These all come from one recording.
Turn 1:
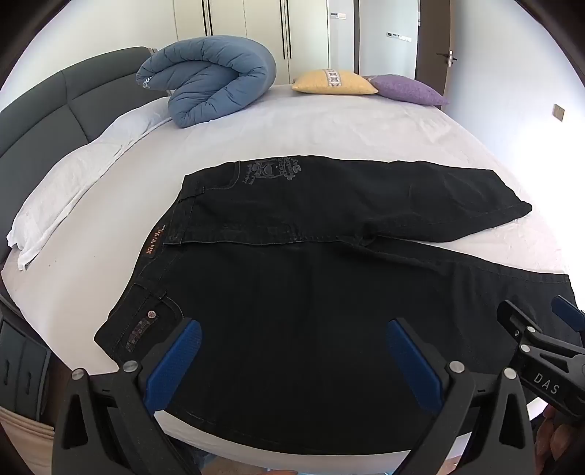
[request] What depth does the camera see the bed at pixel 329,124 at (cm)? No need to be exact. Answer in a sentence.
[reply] The bed at pixel 329,124 appears at a camera distance of 54 centimetres.
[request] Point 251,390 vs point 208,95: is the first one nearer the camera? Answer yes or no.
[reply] yes
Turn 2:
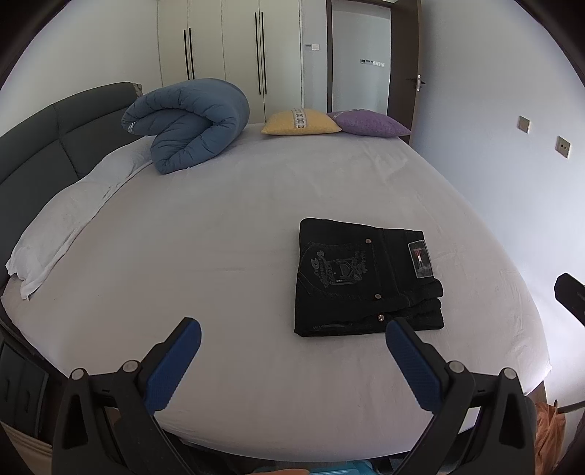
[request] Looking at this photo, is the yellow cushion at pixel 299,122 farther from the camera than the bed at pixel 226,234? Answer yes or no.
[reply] yes
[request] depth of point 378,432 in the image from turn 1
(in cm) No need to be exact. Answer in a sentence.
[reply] Seen from the camera, point 378,432 in the image from turn 1 lies at a depth of 13 centimetres.
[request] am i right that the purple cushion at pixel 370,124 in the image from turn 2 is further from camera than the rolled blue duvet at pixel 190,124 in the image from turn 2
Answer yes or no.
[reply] yes
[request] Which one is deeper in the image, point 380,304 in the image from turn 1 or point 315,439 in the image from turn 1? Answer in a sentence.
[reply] Between point 315,439 in the image from turn 1 and point 380,304 in the image from turn 1, the more distant from the lens is point 380,304 in the image from turn 1.
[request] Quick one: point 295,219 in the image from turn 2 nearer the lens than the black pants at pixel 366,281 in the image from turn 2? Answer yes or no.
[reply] no
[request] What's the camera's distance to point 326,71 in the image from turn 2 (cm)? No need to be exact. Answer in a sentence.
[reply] In camera coordinates, point 326,71 in the image from turn 2 has a depth of 249 centimetres.
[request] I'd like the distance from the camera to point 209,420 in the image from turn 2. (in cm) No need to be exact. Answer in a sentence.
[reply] Seen from the camera, point 209,420 in the image from turn 2 lies at a depth of 20 centimetres.
